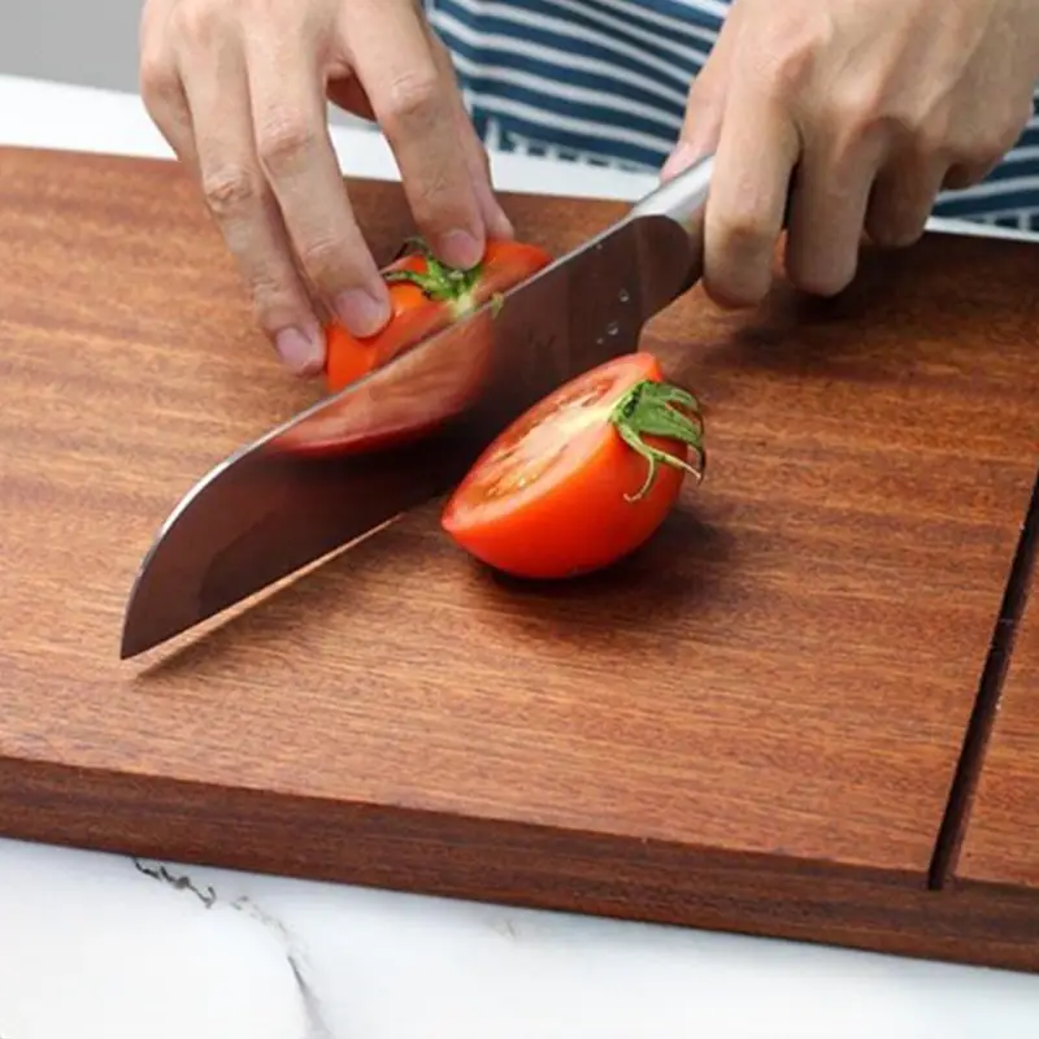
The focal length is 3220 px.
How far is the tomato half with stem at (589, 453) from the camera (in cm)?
75.5
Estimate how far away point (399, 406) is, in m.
0.79
